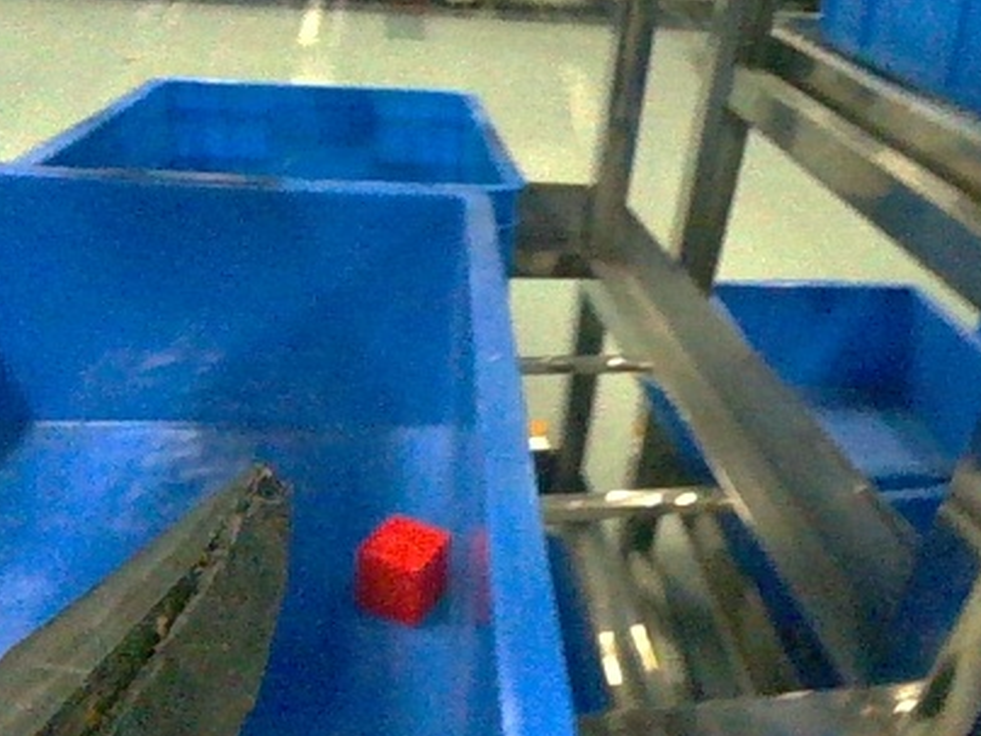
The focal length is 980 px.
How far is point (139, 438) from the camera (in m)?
0.618
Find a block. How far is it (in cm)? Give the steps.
Location: (406, 569)
Edge pixels: (399, 622), (405, 516)
Span in the image = sqrt((405 - 399)**2 + (622 - 516)**2) = 106 px
True span ~ 5.2 cm
Depth = focal length * true span / span in the image = 980 * 5.2 / 106 = 48.1 cm
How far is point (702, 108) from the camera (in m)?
0.993
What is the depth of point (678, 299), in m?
0.902
